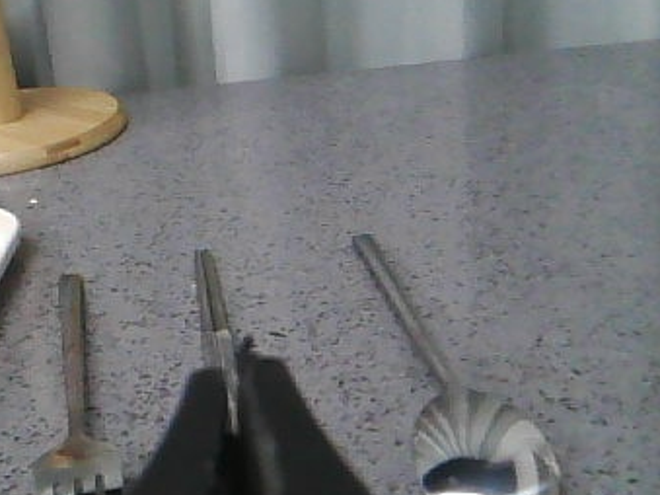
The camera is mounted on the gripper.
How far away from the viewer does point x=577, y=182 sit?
46.0 centimetres from the camera.
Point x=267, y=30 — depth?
The depth is 64.1 centimetres.
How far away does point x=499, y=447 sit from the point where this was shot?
Maybe 28.3 centimetres.
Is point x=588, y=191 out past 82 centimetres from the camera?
No
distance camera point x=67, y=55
It's about 64.3 centimetres away.
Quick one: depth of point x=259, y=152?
About 52.1 centimetres.
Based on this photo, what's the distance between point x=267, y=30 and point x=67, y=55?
14.1 centimetres
